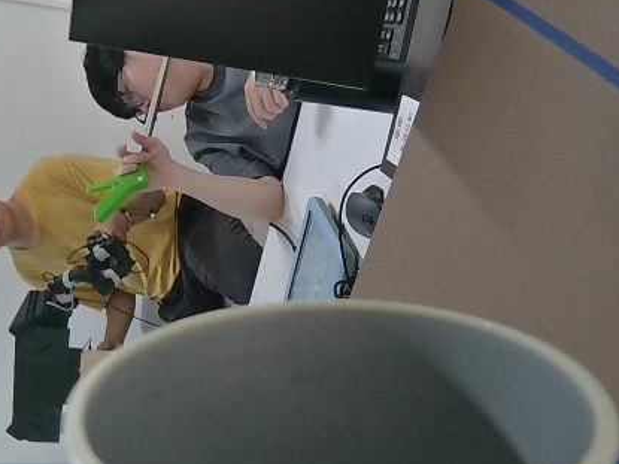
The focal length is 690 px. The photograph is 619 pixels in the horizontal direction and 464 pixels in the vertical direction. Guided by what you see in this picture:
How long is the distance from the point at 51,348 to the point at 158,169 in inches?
23.71

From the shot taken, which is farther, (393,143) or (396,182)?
(393,143)

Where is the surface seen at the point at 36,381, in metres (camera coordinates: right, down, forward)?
(-0.651, 0.356, 1.605)

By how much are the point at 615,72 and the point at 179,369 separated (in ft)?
1.350

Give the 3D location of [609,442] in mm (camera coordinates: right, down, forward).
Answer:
(45, 32, 106)

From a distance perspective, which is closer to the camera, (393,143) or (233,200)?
(393,143)

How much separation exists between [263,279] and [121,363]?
1510mm

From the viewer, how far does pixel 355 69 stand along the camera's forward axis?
2.435 feet

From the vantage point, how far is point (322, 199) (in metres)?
1.274

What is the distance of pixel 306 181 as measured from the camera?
137.9 cm

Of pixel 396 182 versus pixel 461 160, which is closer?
pixel 461 160

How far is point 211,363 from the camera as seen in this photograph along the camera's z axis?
140mm

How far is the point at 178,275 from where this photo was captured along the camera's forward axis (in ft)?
6.798

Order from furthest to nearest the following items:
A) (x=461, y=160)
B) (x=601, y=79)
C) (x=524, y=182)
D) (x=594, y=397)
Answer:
(x=461, y=160)
(x=524, y=182)
(x=601, y=79)
(x=594, y=397)

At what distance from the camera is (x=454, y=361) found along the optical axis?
14.0 cm

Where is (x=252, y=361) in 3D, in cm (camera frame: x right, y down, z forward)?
(-1.2, 2.7, 14.5)

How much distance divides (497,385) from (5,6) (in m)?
2.564

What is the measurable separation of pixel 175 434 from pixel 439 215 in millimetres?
543

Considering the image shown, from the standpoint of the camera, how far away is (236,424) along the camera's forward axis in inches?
5.68

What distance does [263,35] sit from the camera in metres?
0.696

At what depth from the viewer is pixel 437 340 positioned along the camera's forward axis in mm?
141

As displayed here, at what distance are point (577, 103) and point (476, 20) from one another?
169 millimetres

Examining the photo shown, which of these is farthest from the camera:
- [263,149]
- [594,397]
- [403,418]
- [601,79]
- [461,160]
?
[263,149]
